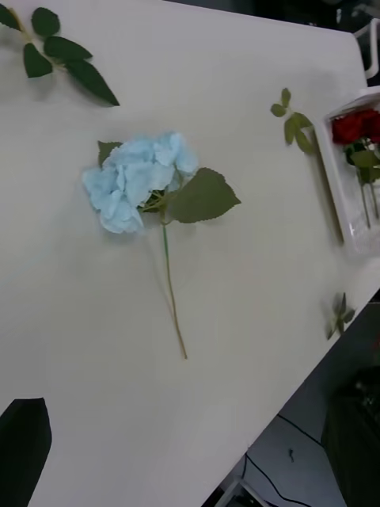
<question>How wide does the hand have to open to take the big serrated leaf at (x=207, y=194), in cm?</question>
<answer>9.0 cm</answer>
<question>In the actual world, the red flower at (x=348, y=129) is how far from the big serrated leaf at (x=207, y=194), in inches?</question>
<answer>20.0 in</answer>
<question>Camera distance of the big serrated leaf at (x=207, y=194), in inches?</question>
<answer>17.0 in</answer>
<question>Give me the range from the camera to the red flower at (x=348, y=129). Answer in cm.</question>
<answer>72.9 cm</answer>
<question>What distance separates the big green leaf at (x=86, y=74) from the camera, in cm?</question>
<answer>37.6 cm</answer>
